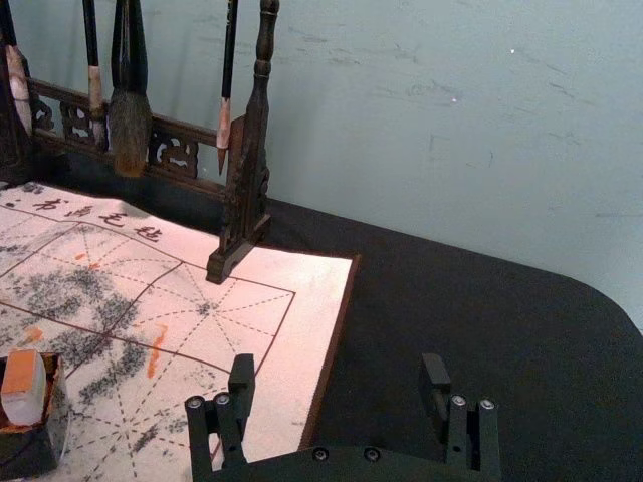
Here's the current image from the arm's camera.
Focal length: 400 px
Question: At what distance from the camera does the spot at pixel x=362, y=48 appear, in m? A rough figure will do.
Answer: I'd say 0.38 m.

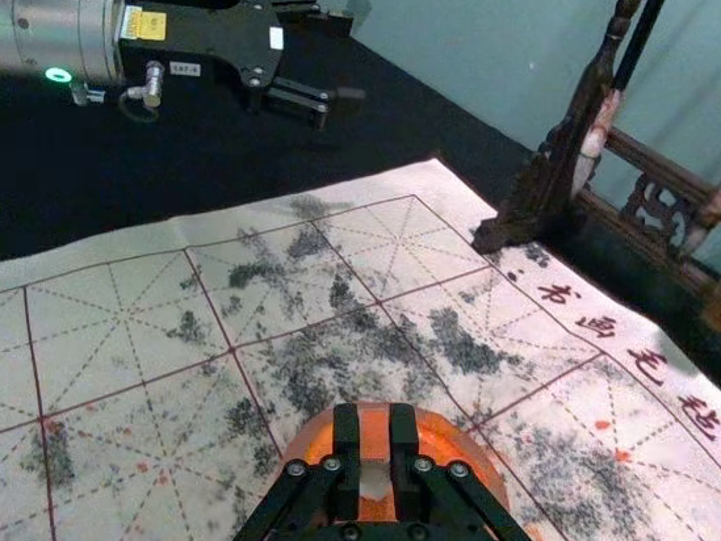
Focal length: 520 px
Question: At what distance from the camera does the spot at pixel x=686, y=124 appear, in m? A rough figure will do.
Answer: I'd say 0.39 m.

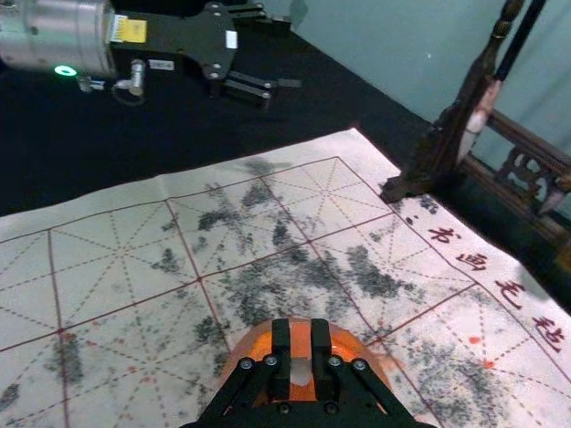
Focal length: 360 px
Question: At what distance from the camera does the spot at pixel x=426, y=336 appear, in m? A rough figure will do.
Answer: I'd say 0.26 m.

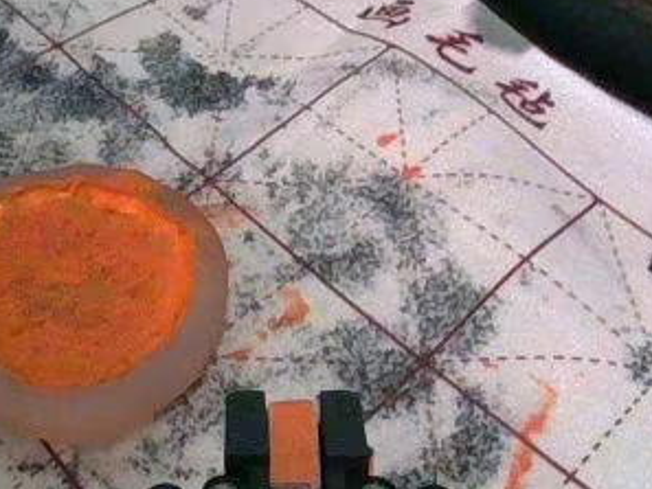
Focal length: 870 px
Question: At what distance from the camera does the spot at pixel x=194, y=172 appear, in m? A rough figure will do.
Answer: I'd say 0.31 m.

